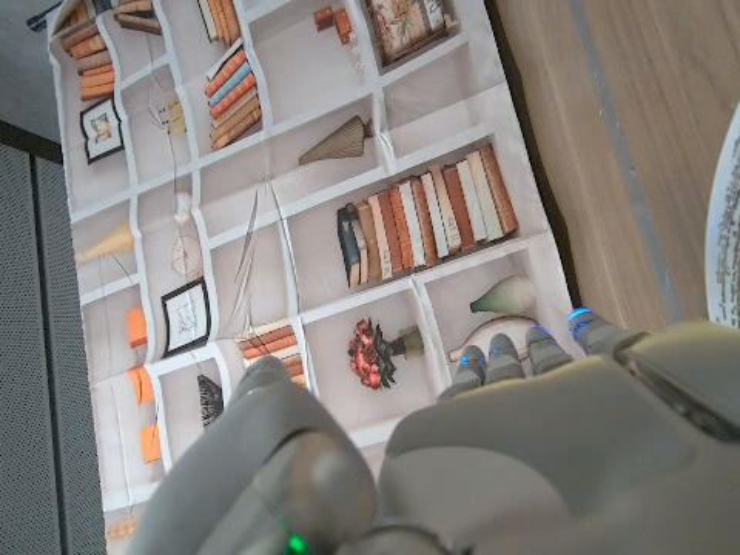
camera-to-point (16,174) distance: 1343mm
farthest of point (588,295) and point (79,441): point (79,441)
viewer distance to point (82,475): 1156mm
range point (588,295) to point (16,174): 1783mm
